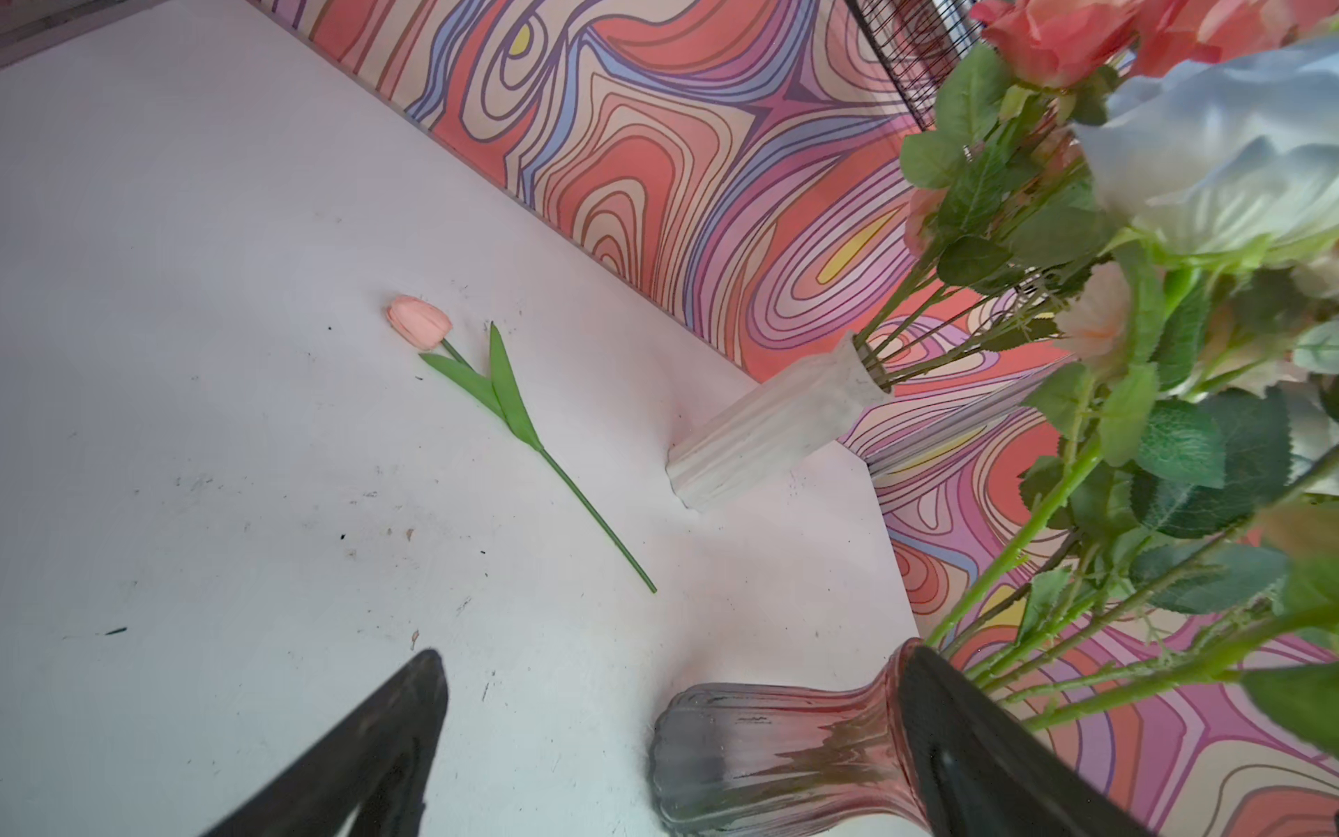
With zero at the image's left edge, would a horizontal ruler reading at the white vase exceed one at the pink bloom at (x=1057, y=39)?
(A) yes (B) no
(B)
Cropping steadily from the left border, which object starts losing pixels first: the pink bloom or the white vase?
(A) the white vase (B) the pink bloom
(A)
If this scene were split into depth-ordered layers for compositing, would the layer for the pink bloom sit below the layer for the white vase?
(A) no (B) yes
(A)
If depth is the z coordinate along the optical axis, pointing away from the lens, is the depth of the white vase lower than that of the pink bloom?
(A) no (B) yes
(A)
